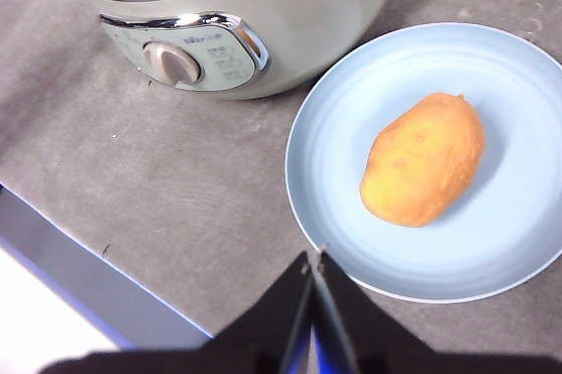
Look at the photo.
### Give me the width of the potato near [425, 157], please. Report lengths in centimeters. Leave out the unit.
6.1

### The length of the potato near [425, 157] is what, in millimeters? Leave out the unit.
91

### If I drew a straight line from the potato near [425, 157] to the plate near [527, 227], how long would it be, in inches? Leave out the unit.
3.3

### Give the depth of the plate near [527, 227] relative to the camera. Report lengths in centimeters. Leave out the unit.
28.6

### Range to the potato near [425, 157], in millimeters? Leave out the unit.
266

